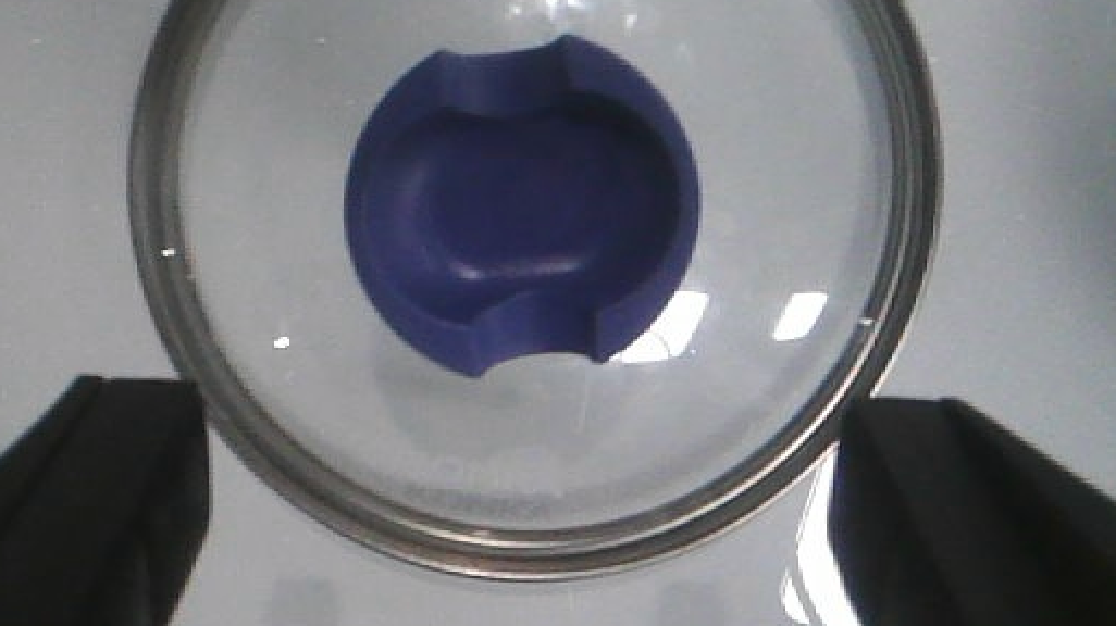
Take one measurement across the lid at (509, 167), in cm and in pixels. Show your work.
Real span ≈ 17.6 cm
Endpoints: (162, 28), (903, 325)
Span in the image = √((903 - 162)² + (325 - 28)²) = 798 px
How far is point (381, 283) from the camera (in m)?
0.184
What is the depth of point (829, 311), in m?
0.238
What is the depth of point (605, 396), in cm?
24.1
